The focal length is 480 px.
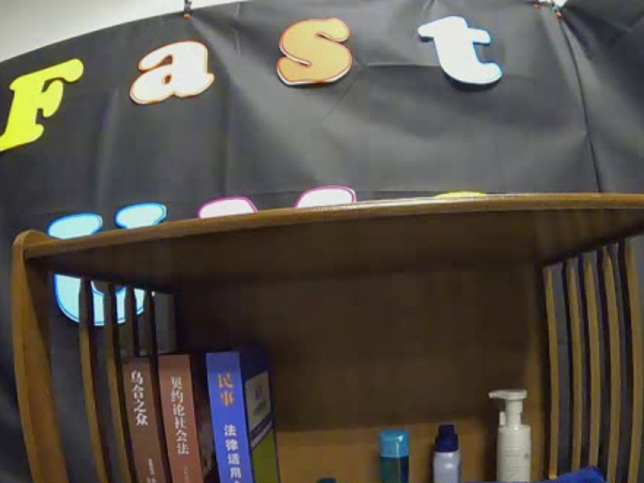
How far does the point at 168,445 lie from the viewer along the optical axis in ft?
1.638

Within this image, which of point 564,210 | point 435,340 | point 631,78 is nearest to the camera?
point 564,210

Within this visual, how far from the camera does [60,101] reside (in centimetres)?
147.1

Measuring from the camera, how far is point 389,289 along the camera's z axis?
71.0 cm

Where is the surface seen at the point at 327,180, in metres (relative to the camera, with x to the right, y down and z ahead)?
(0.015, -0.194, 1.299)

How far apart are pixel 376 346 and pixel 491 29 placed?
137.9 cm

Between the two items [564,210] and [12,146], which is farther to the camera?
[12,146]

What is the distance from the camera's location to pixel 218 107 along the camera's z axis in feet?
4.614

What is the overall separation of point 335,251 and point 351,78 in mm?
1083

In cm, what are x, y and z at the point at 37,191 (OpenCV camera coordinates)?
(-90.1, -22.3, 133.9)

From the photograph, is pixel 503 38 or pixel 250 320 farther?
pixel 503 38

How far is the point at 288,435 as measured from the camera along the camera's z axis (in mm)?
656

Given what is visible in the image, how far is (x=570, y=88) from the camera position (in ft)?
4.418

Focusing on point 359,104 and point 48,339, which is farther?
point 359,104

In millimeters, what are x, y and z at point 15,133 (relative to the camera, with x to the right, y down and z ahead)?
(-1088, -503, 1438)

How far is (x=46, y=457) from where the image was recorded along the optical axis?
35.1 centimetres

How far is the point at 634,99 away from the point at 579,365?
1097mm

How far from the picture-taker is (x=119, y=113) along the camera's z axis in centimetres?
143.2

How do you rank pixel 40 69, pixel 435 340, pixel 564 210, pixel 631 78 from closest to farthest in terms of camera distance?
pixel 564 210 → pixel 435 340 → pixel 631 78 → pixel 40 69

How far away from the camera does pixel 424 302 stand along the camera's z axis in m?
0.699

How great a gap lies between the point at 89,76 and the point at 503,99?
1.387 meters

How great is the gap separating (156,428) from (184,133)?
1.109 m

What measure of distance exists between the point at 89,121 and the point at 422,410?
4.674 ft
